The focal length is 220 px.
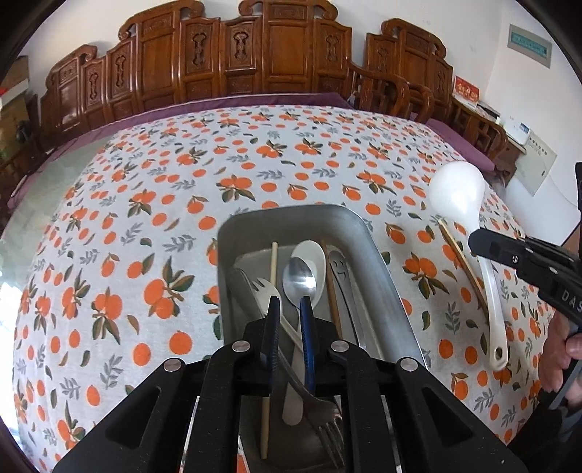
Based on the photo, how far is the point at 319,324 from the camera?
0.328 feet

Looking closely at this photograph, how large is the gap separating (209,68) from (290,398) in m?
1.315

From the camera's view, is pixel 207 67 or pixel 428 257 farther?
pixel 207 67

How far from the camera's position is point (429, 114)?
620 mm

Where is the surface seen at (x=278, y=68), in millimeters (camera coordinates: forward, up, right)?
(893, 931, -62)

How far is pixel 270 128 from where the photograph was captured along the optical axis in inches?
16.14

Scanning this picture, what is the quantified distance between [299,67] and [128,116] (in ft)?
3.268

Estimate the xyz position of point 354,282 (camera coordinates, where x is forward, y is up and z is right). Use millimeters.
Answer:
(206, -34, 61)

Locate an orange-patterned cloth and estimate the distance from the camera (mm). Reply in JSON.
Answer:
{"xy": [152, 204], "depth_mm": 259}

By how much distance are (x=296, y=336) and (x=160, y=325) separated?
0.121m

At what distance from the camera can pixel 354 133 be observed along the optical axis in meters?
0.430

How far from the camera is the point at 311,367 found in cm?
7.4

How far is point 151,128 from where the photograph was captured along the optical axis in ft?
1.414

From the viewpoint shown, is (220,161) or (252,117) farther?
(252,117)

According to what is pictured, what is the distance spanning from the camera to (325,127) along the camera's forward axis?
1.420ft

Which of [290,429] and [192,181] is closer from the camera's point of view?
[290,429]

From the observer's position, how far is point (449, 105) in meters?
1.023

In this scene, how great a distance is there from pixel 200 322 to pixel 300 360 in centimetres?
9.0
